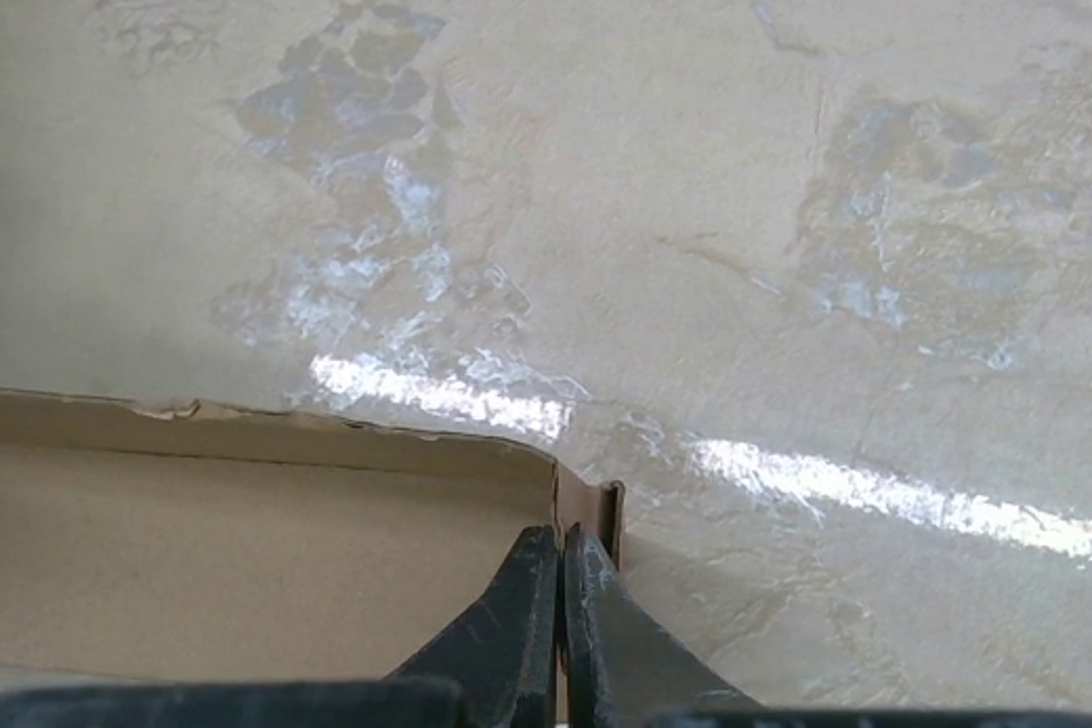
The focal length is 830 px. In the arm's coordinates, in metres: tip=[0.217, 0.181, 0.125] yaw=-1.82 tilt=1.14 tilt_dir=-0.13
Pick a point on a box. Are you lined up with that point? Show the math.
Box: at (70, 536)
Going straight down, the gripper lands at: (658, 592)
Gap right in the image: about -0.114 m
Gap up in the image: about 0.006 m
Image right, in the arm's axes = (cos(yaw), sin(yaw)) = (cos(-1.82), sin(-1.82)) = (-0.247, -0.969)
Image up, in the arm's axes = (-sin(yaw), cos(yaw)) = (0.969, -0.247)
Move = gap right * image right + gap up * image up = -0.114 * (-0.247, -0.969) + 0.006 * (0.969, -0.247) = (0.034, 0.109) m
Goal = tip + move = (0.217, 0.181) + (0.034, 0.109) = (0.251, 0.290) m
Length of the move = sqrt(0.034^2 + 0.109^2) = 0.114 m
Lined up (within 0.02 m)? 0.114 >= 0.02, so no
